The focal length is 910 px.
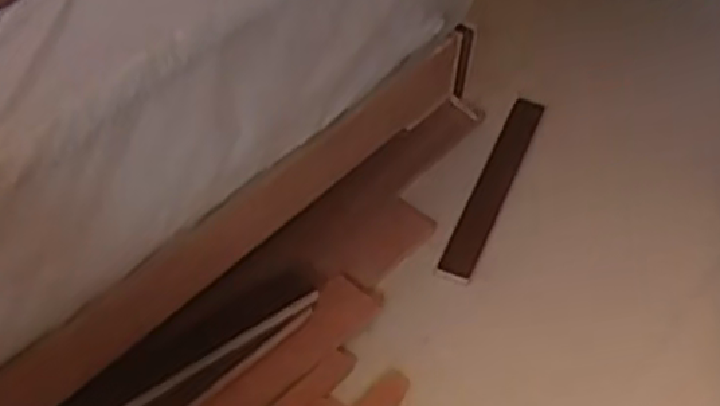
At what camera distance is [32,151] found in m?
1.057

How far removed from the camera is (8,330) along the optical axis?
104.3 cm

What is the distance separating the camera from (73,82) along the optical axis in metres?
1.074

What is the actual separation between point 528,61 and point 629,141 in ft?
0.896

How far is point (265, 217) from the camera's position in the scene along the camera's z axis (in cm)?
136.0

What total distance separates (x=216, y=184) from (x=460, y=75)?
1.905 ft

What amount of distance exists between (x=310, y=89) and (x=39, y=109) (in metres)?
0.372

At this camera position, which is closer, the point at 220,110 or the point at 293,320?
the point at 220,110

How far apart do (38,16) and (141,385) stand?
0.545 meters

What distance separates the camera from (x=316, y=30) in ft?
4.144

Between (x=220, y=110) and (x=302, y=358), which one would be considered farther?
(x=302, y=358)

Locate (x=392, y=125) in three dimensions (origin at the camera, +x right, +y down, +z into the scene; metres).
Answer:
(0.054, -0.124, 1.495)

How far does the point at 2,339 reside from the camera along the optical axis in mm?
1042

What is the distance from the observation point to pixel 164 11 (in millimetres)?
1122

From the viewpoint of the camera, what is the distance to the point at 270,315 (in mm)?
1412

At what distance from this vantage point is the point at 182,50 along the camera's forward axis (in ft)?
3.635

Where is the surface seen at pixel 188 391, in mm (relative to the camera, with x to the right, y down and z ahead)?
(-255, 282, 1343)

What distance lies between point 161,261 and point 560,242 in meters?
0.811

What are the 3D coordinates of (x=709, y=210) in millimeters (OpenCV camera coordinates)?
(734, 17, 1882)

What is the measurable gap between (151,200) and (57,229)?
0.128 metres
